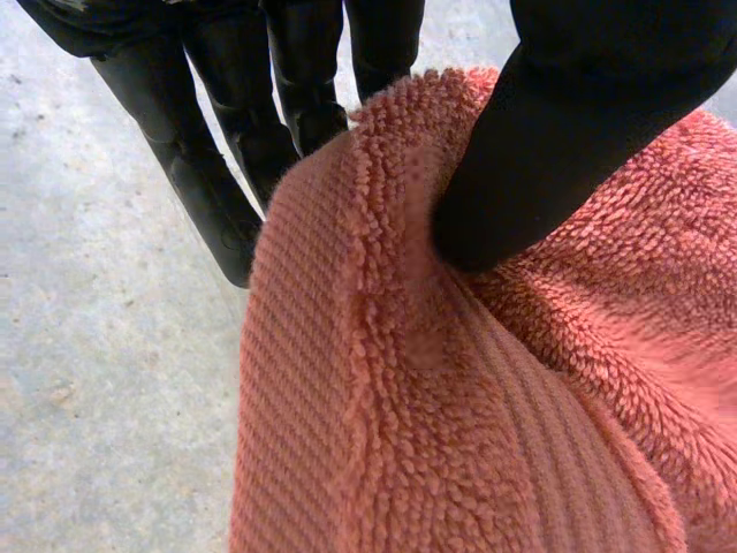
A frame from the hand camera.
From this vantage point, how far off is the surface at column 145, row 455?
Approx. 60.9 centimeters.
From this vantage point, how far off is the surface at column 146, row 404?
Approx. 62.3 centimeters.
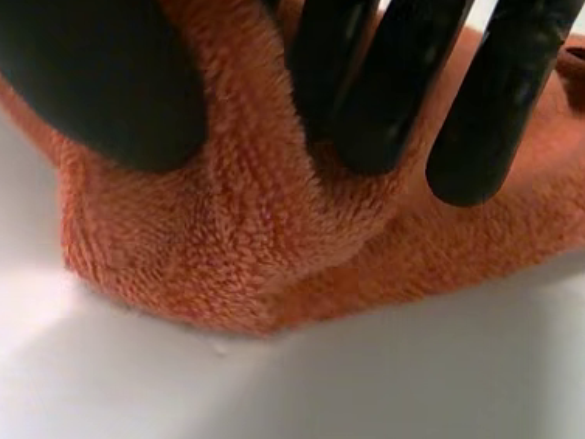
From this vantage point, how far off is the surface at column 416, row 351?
Approx. 13.3 centimeters.
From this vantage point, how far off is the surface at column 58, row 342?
Approx. 12.5 centimeters.
